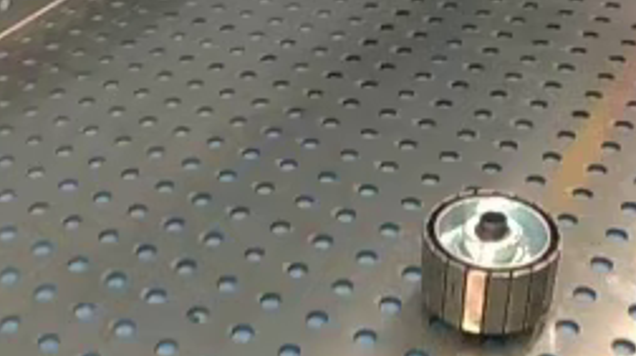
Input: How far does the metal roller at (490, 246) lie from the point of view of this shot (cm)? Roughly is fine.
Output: About 26cm
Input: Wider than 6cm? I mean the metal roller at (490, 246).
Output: No
